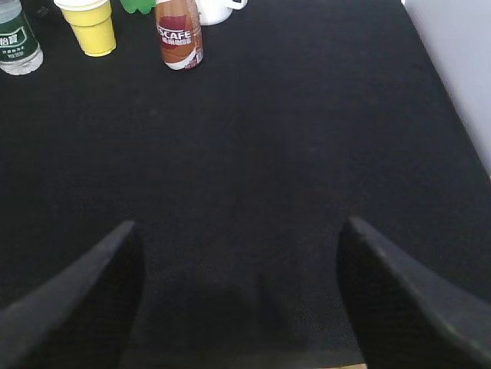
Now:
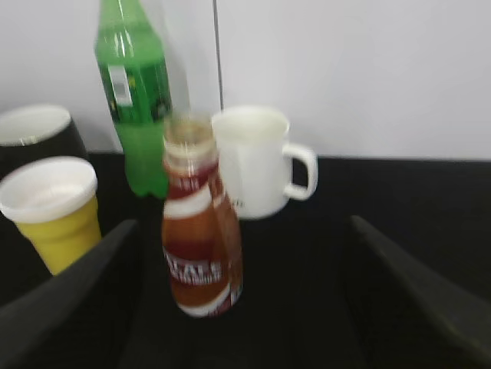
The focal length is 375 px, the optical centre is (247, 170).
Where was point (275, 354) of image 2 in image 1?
[218, 87]
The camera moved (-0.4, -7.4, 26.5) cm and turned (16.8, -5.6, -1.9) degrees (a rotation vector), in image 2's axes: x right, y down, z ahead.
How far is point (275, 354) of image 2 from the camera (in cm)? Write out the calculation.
Same point in image 1: (218, 87)
Lens distortion: small
Corrected for the turn = (218, 87) rotated by (-16.8, 5.6, 1.9) degrees = (256, 198)
Disparity in y = 198 - 354 = -156 px
Pixels from centre = 198 - 170 = 28 px
Depth = (focal length * move down - pixels from centre * move ahead) / disparity = (375 * (-7.4) - 28 * 26.5) / (-156) = (-2775 - 742) / (-156) = -3517 / (-156) = 22.5 cm
